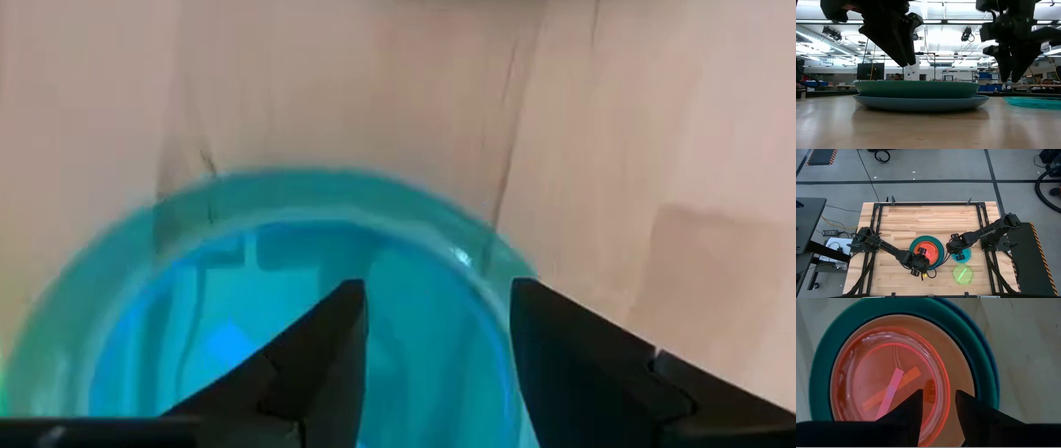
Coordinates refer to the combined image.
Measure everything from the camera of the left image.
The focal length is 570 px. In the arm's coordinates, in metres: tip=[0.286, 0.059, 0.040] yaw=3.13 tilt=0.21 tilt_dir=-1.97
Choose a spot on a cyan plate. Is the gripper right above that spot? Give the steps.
Cyan plate: at (188, 341)
Spot straight below the gripper: (418, 241)
Offset right in the picture ≈ -0.063 m
Offset up in the picture ≈ -0.027 m
Picture right, in the arm's axes = (cos(yaw), sin(yaw)) = (cos(3.13), sin(3.13)) = (-1.000, 0.012)
Picture up, in the arm's axes = (-sin(yaw), cos(yaw)) = (-0.012, -1.000)
Move = offset right × picture right + offset up × picture up = -0.063 × (-1.000, 0.012) + (-0.027) × (-0.012, -1.000) = (0.063, 0.026) m
Goal = tip + move = (0.286, 0.059) + (0.063, 0.026) = (0.349, 0.085) m
Distance to move = √(0.063² + 0.026²) = 0.068 m
Lined up (within 0.02 m)? 0.068 ≥ 0.02, so no
